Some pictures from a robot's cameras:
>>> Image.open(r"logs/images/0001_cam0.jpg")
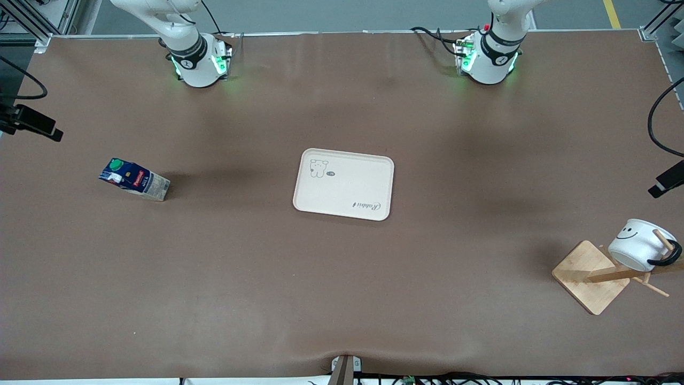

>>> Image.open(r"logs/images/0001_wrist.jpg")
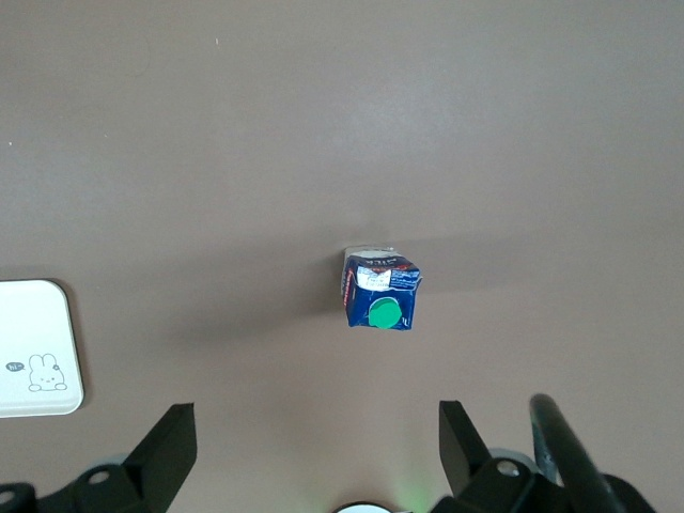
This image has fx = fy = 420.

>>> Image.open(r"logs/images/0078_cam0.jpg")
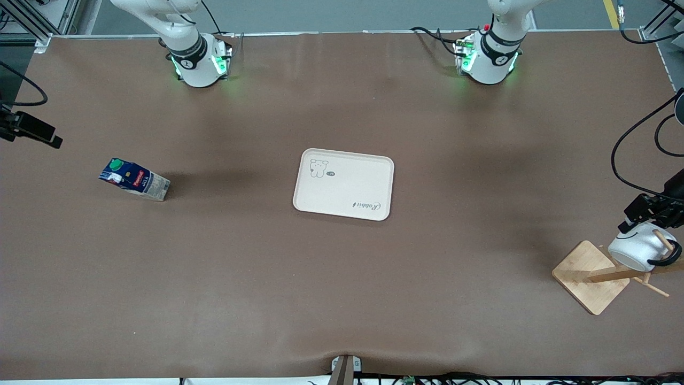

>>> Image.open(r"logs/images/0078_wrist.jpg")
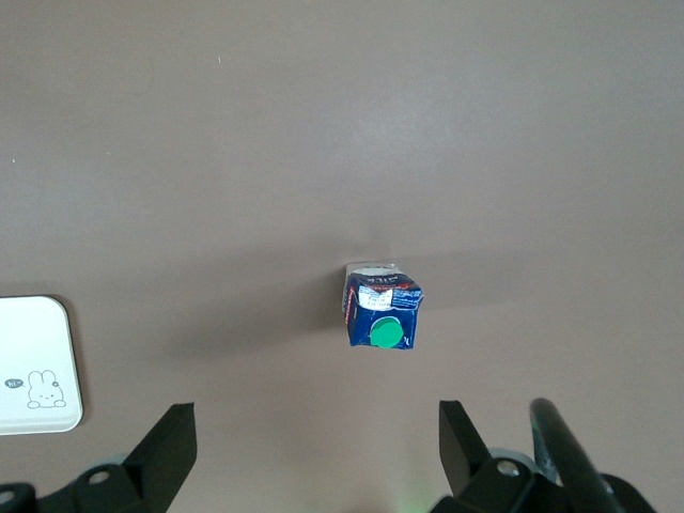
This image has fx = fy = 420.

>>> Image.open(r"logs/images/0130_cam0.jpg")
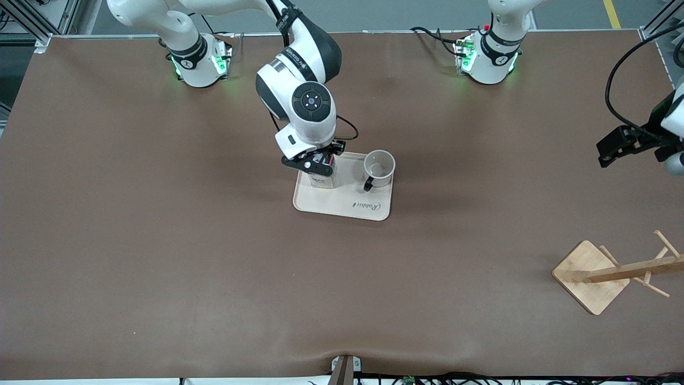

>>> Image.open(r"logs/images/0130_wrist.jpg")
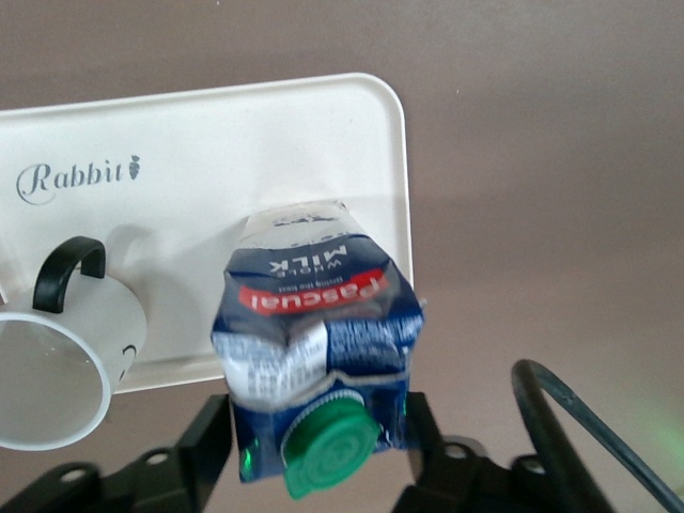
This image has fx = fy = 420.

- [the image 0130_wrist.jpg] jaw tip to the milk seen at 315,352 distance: 45 mm
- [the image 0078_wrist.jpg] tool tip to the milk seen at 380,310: 255 mm
